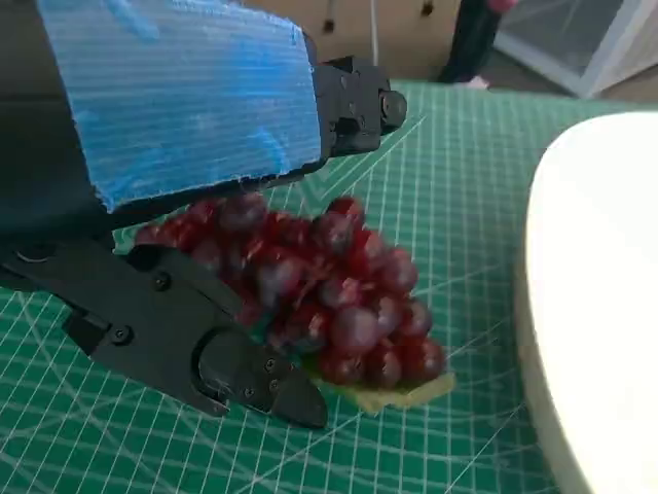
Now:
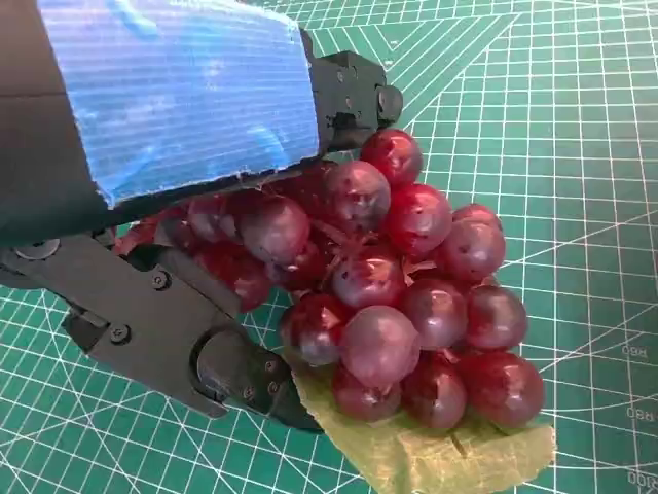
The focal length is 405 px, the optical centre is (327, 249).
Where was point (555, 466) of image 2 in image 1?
[449, 420]
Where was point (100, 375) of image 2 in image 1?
[95, 377]
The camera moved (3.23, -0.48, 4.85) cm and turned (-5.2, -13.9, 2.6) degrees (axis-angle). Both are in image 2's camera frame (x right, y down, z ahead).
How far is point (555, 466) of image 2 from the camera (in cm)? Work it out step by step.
In image 1: (449, 420)
Lens distortion: small
With the camera's turn undone = (449, 420) rotated by (5.2, 13.9, -2.6) degrees = (568, 386)
Parallax in y = 386 − 466 = -80 px
Pixels from centre = 386 − 249 = 137 px
Depth = (focal length × move down − pixels from centre × move ahead) / parallax = (405 × (-0.48) − 137 × 4.85) / (-80) = (-194.4 − 664.45) / (-80) = -858.85 / (-80) = 10.7 cm
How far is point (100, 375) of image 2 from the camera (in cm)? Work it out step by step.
In image 1: (95, 377)
Lens distortion: small
With the camera's turn undone = (95, 377) rotated by (5.2, 13.9, -2.6) degrees = (220, 334)
Parallax in x = 220 − 100 = 120 px
Pixels from centre = 220 − 327 = -107 px
Depth = (focal length × move right − pixels from centre × move ahead) / parallax = (405 × 3.23 − (-107) × 4.85) / 120 = (1308.15 − (-518.95)) / 120 = 1827.1 / 120 = 15.2 cm
